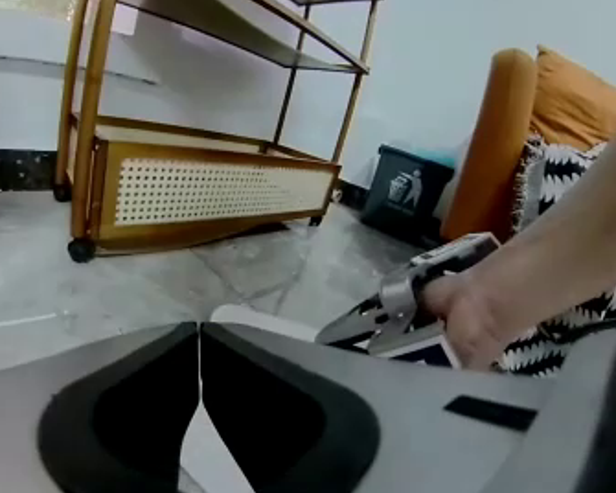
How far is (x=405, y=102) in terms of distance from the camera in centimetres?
109.8

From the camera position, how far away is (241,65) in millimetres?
701

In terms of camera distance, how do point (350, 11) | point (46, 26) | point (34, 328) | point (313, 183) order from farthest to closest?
1. point (350, 11)
2. point (313, 183)
3. point (46, 26)
4. point (34, 328)

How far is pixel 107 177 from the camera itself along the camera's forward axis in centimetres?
28.4

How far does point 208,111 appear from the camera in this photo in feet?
2.255

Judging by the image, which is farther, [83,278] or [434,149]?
[434,149]

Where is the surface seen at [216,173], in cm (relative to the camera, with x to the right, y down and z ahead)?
(-14.9, -12.0, 43.6)

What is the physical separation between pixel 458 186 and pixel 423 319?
44.2 cm

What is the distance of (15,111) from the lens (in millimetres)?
288

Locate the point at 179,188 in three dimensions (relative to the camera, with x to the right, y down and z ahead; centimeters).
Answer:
(-19.5, -8.7, 39.0)

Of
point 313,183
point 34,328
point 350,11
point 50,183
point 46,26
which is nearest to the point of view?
point 34,328

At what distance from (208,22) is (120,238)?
1.561 ft

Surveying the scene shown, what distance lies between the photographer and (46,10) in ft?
0.764

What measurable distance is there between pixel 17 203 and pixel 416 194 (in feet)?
3.768

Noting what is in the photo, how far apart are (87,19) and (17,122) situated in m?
0.263

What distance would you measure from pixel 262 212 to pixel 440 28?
3.670ft

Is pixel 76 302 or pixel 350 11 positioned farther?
pixel 350 11

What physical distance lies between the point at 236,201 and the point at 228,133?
0.397 metres

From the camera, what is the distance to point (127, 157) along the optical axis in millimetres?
295

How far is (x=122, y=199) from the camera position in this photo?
31.8cm

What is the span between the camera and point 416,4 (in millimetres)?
974

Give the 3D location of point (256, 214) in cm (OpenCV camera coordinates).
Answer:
(-10.5, -6.6, 58.1)

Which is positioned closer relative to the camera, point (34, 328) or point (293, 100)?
point (34, 328)
